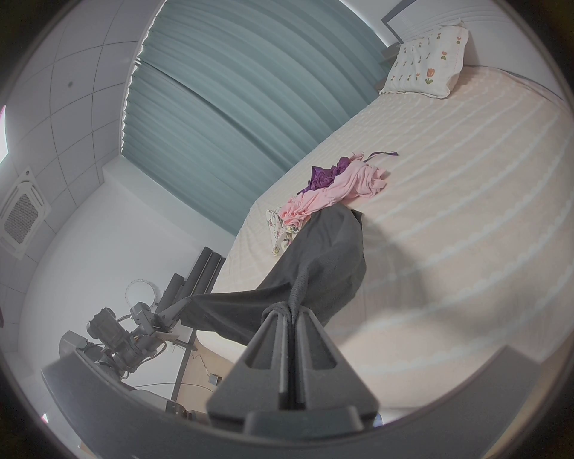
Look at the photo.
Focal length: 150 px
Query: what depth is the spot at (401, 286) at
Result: 0.23 meters.
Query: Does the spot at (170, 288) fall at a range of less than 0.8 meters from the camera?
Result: No.
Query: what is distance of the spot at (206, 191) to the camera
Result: 2.15 meters.
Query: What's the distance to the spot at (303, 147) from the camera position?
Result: 1.51 meters.
